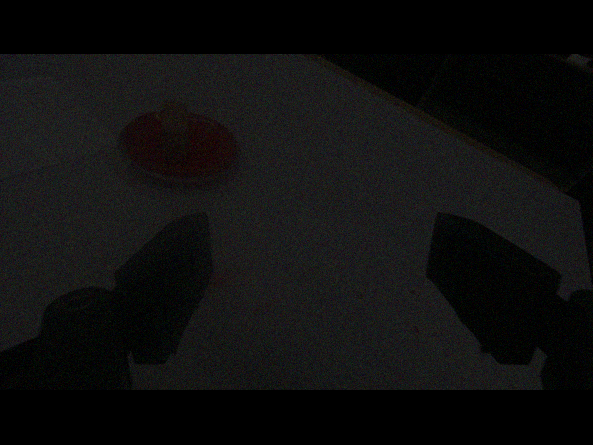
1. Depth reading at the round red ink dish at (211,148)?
It's roughly 0.214 m from the lens.
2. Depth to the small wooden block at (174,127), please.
Roughly 0.179 m from the viewpoint.
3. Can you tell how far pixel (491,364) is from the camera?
0.176 m, roughly.
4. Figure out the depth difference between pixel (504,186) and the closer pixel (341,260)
Pixel (504,186) sits 0.146 m further back.
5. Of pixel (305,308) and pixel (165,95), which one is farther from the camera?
My answer is pixel (165,95).
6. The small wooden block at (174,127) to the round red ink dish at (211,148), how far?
About 0.038 m, straight-line.
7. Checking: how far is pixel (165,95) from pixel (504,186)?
approx 0.369 m
